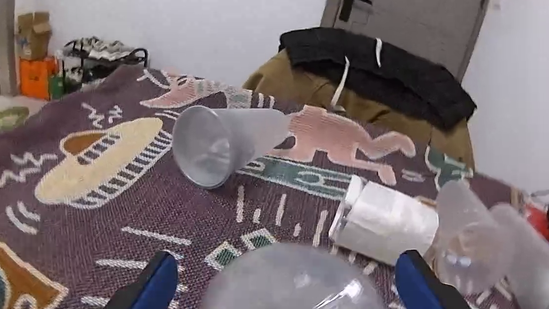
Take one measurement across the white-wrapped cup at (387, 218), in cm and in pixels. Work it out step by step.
True span ~ 6.8 cm
Edge pixels: (372, 258), (398, 191)
Span in pixels = sqrt((398 - 372)**2 + (258 - 191)**2) = 72 px
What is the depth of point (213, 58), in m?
1.70
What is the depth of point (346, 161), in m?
0.45
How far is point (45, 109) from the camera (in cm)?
31.6
